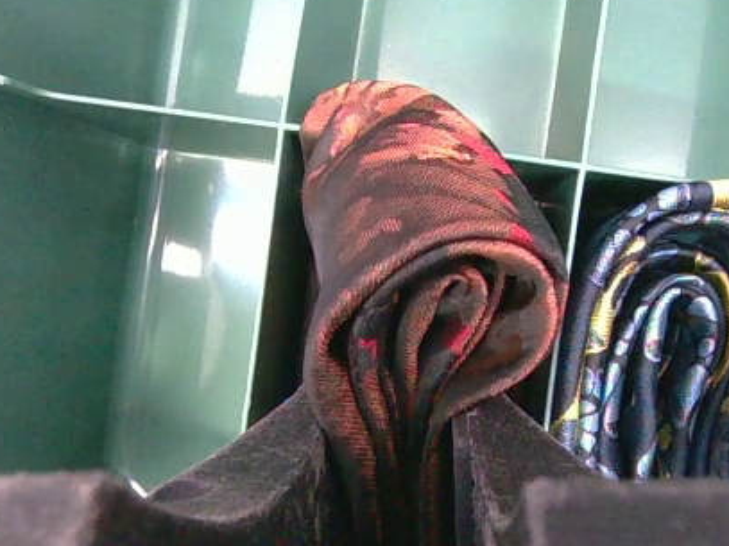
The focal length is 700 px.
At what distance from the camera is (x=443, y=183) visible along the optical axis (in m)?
0.10

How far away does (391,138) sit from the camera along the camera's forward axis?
4.31 inches

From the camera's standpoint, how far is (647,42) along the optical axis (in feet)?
0.63

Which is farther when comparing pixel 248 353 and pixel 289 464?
pixel 248 353

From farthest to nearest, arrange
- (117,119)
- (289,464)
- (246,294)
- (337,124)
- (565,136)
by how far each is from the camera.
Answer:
(246,294), (565,136), (117,119), (337,124), (289,464)

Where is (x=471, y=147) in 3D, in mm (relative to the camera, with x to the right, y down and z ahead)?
(16, -19, 106)

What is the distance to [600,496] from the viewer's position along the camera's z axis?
31 mm

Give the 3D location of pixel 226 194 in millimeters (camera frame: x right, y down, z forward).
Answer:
(-39, -23, 207)

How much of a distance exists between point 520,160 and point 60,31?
0.11 metres

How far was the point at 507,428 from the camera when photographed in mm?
91

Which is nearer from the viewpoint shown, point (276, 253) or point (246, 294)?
point (276, 253)

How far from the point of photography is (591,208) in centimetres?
14.0

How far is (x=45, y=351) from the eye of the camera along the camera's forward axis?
0.17 meters

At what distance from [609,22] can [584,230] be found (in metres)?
0.09

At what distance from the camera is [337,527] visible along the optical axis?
7.8 centimetres

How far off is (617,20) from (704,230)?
0.09 meters

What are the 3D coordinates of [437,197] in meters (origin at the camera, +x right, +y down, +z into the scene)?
(0.010, -0.010, 0.093)

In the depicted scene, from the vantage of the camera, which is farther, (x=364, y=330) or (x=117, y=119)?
(x=117, y=119)

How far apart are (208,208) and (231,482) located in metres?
0.14

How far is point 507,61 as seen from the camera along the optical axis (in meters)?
0.20

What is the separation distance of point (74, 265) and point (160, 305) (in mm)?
33

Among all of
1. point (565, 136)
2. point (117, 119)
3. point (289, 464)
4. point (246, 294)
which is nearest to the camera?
point (289, 464)

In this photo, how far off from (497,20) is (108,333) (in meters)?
0.14
